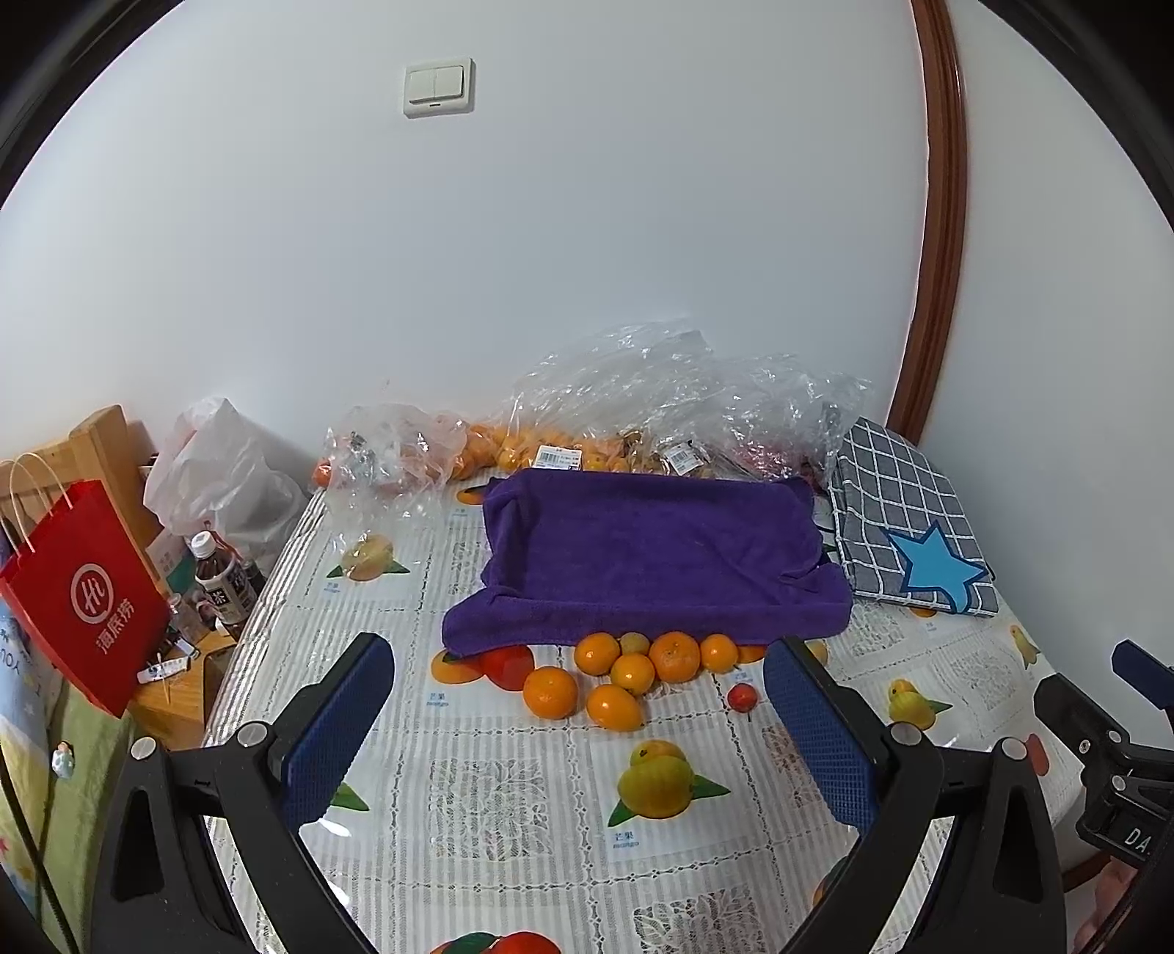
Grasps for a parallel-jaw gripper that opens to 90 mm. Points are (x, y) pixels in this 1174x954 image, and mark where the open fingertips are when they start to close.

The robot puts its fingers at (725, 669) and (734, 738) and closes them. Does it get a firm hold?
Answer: No

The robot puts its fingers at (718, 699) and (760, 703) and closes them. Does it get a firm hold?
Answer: Yes

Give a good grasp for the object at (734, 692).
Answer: [[716, 688], [763, 715]]

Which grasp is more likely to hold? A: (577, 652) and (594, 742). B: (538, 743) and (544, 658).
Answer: B

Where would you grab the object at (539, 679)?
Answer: [[543, 657], [561, 747]]

